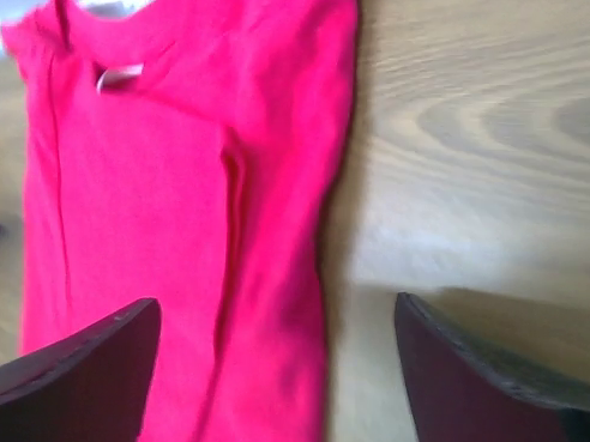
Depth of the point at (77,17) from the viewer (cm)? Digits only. 29.2
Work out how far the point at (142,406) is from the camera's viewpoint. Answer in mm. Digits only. 129
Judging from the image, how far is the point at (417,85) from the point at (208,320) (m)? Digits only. 0.127
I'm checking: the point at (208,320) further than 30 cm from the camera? No
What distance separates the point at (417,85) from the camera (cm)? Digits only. 16.1
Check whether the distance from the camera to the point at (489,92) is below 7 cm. No
